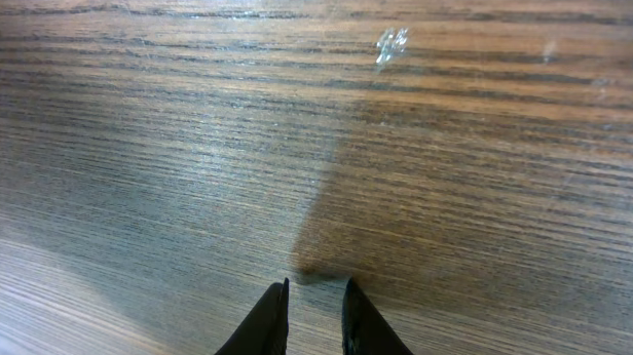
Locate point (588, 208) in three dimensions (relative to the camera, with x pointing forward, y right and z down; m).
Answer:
(0.061, 0.050, 0.006)

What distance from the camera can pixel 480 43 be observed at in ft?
0.17

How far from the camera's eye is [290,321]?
0.11 m

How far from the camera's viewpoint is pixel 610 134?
0.05 m

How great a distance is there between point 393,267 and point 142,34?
7.9 centimetres

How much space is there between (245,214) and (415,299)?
0.167 feet

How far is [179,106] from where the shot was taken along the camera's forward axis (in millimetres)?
78

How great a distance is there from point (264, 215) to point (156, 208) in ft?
0.13

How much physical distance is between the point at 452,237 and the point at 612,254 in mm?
29

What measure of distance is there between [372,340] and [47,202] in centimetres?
12.8

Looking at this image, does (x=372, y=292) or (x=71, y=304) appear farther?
(x=71, y=304)

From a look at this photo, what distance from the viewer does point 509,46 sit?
0.169 feet

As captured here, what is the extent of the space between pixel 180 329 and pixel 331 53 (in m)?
0.14

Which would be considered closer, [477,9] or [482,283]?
[477,9]

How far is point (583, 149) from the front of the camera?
56 mm

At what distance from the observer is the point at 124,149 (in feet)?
0.30

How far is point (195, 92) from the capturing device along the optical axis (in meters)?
0.07

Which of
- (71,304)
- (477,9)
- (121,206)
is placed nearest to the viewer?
(477,9)

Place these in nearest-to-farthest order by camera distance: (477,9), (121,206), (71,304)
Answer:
(477,9)
(121,206)
(71,304)

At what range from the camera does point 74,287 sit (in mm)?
159

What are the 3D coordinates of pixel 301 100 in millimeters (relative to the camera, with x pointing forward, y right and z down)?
(67, -3, -16)

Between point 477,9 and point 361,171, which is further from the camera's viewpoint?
point 361,171

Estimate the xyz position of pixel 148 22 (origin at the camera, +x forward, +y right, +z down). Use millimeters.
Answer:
(69, -35, -33)
